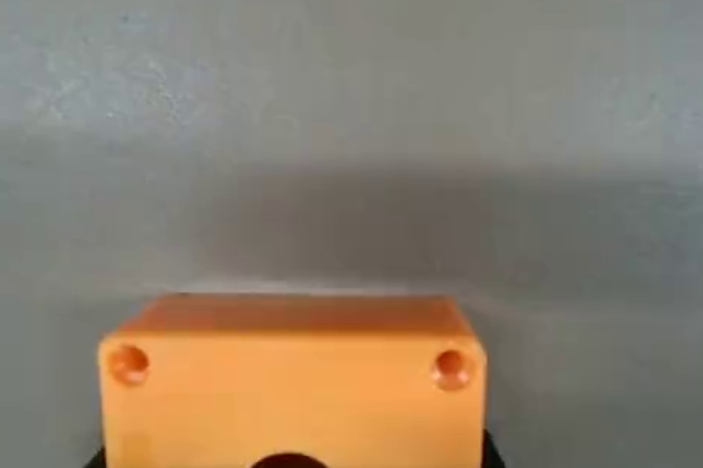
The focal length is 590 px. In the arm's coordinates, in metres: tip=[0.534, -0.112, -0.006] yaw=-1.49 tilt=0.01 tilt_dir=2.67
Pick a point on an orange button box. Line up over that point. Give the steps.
Orange button box: at (364, 409)
Where the gripper would land: (306, 442)
Offset right in the image ≈ 0.014 m
Offset up in the image ≈ 0.027 m
Image right, in the arm's axes = (cos(yaw), sin(yaw)) = (cos(-1.49), sin(-1.49)) = (0.081, -0.997)
Image up, in the arm's axes = (-sin(yaw), cos(yaw)) = (0.997, 0.081)
Move = offset right × image right + offset up × image up = 0.014 × (0.081, -0.997) + 0.027 × (0.997, 0.081) = (0.028, -0.012) m
Target = tip + move = (0.534, -0.112) + (0.028, -0.012) = (0.562, -0.124) m
Distance to move = √(0.028² + (-0.012)²) = 0.030 m
Lined up to begin with (within 0.02 m)? 0.030 ≥ 0.02, so no
